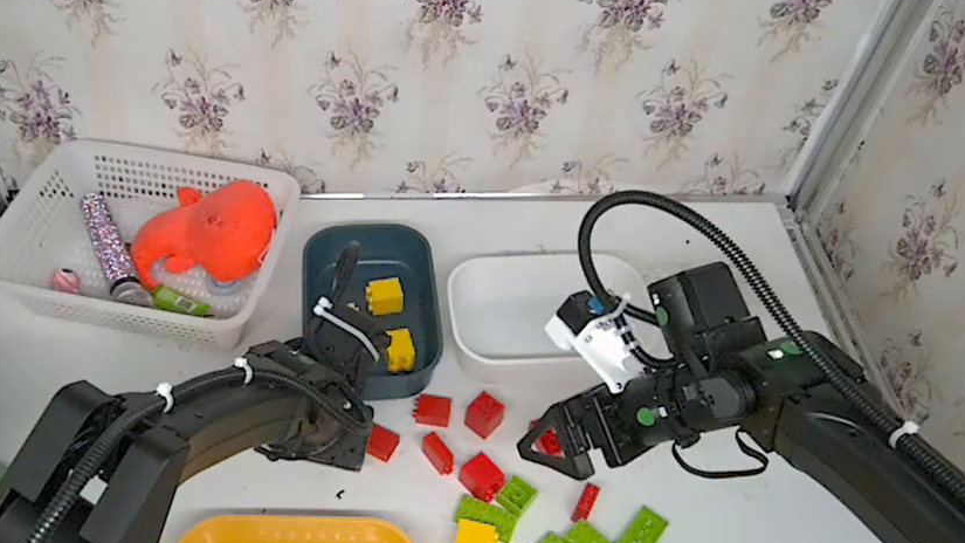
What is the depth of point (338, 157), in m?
1.240
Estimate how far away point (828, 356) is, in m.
0.588
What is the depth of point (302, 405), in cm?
68.0
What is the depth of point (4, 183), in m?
1.237
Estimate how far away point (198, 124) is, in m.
1.204
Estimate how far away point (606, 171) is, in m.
1.270
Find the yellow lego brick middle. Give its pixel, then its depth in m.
(385, 294), 1.096 m
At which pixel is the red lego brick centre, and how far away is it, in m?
(481, 476), 0.938 m
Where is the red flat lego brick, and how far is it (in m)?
(433, 448), 0.962 m
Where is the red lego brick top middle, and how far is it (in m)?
(483, 414), 0.977 m
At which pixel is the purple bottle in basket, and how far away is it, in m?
(119, 266), 1.091 m
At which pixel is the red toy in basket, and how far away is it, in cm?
(225, 231), 107.4 cm
